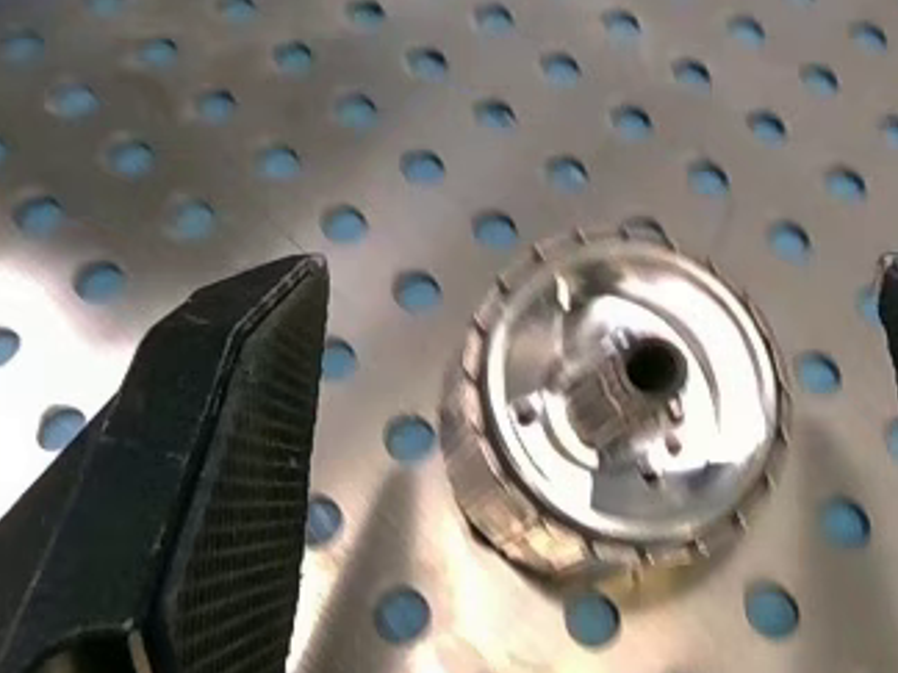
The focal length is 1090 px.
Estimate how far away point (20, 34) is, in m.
0.17
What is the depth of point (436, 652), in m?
0.12
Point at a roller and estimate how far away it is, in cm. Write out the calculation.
Position in the image: (619, 400)
Edge pixels: (581, 237), (640, 573)
Apparent span = √((640 - 581)² + (573 - 237)²) = 341 px
True span ≈ 3.5 cm
Depth = focal length × true span / apparent span = 1090 × 3.5 / 341 = 11.2 cm
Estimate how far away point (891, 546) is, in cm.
12.9
